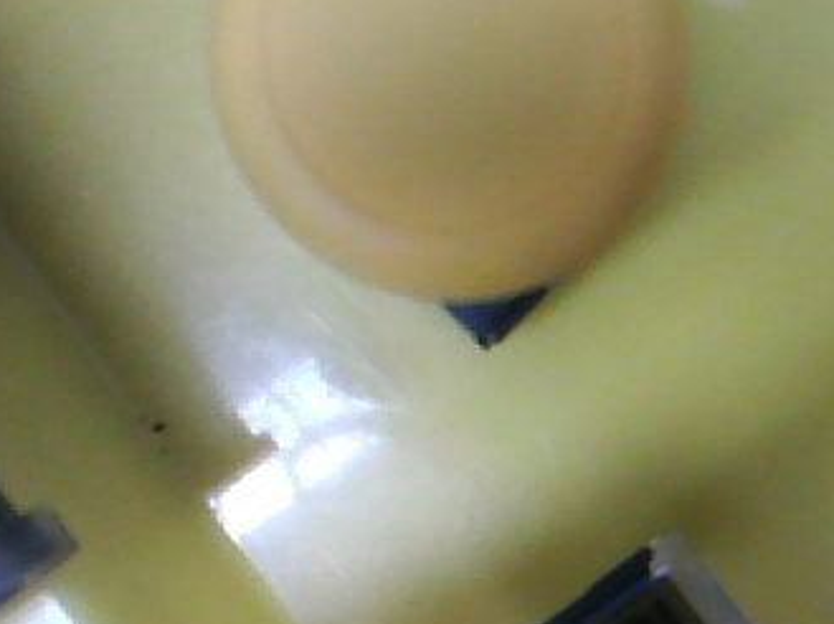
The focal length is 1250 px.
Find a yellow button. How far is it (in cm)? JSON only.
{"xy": [452, 54], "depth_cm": 10.5}
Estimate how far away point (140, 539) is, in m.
0.17
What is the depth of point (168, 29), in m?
0.17
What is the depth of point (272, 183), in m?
0.10
